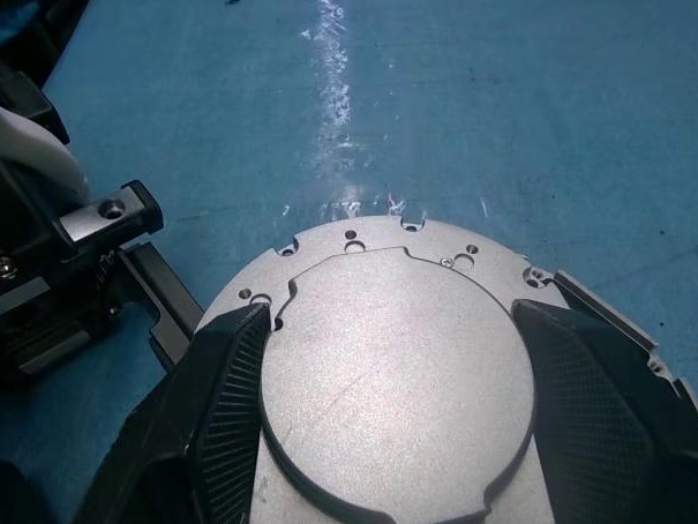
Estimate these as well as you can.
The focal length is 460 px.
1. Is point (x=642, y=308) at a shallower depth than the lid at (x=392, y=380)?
no
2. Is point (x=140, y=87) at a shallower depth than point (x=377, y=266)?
no
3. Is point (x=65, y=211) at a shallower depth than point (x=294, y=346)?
no
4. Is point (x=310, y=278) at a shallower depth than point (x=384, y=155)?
yes
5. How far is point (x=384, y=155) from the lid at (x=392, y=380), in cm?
Approximately 11.7 centimeters.
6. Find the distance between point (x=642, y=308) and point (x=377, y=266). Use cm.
About 9.8 centimeters apart.
